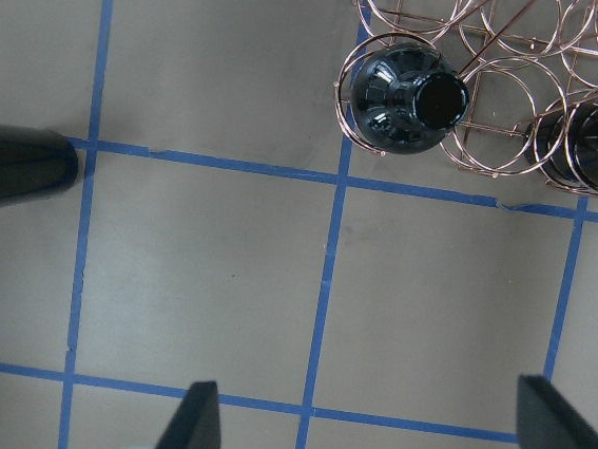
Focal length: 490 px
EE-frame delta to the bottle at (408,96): Right 0.03 metres, up 0.10 metres, forward 0.08 metres
